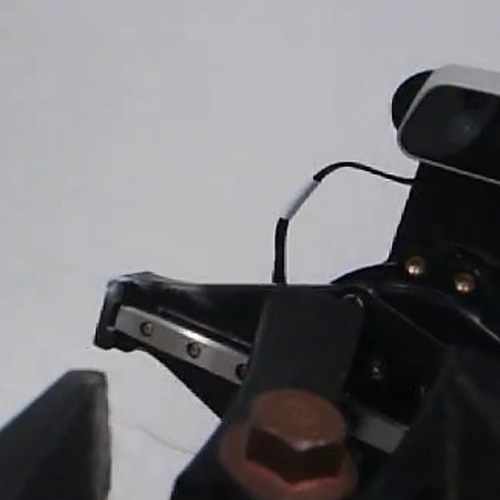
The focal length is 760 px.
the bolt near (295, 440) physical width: 15 millimeters
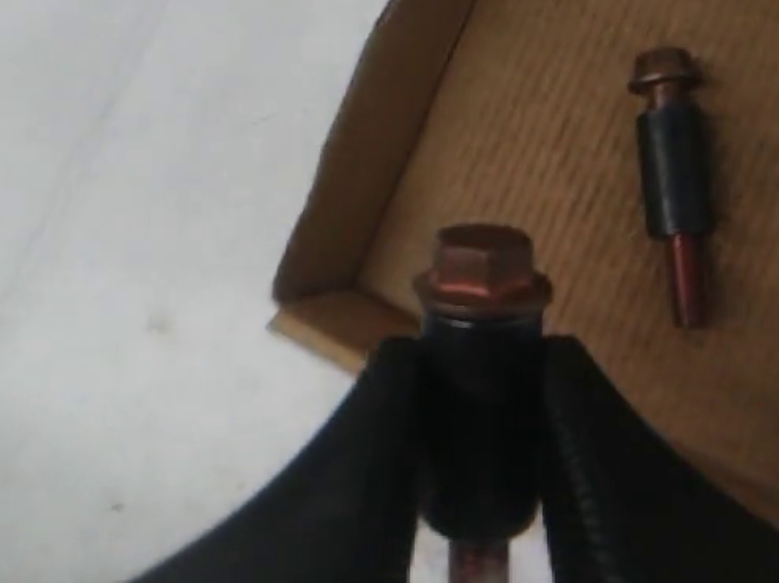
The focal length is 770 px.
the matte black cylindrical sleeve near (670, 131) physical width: 18 millimeters
